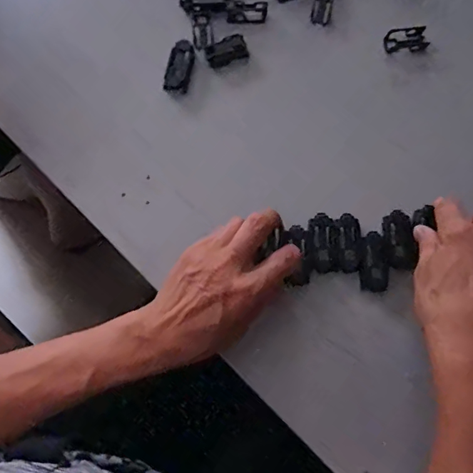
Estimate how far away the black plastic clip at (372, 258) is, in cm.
40.8
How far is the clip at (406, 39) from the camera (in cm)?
45.6
